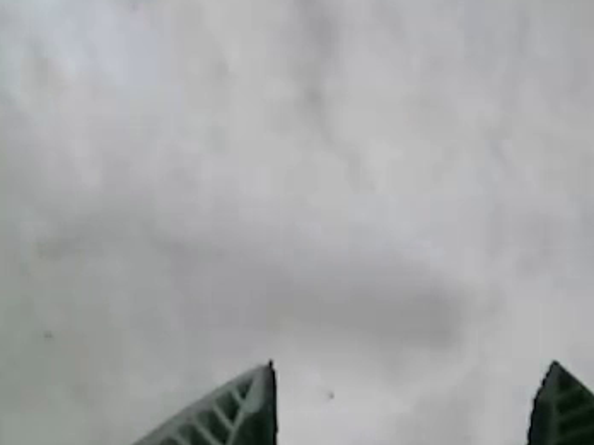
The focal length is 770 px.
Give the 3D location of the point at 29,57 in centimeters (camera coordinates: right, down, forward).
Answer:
(-4.0, -2.5, 11.7)

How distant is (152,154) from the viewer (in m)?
0.12

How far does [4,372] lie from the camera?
0.438ft

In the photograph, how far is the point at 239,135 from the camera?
0.386 ft

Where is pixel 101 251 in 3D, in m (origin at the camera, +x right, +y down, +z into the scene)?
(-0.031, 0.005, 0.125)

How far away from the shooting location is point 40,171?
122 mm

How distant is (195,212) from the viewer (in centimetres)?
12.2

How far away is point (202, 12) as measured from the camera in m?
0.11

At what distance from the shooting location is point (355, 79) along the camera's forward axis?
0.12m

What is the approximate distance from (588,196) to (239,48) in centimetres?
5.7

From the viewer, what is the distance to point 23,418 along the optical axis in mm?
136

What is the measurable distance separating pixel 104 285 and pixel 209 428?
0.03 metres

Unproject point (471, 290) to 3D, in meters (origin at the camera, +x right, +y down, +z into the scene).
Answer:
(0.028, 0.011, 0.123)

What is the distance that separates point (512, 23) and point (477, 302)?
1.69 inches

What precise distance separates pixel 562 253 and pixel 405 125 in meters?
0.03

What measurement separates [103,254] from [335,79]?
0.05 metres

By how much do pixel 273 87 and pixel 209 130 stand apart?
1.2 centimetres

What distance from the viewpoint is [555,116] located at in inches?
4.49
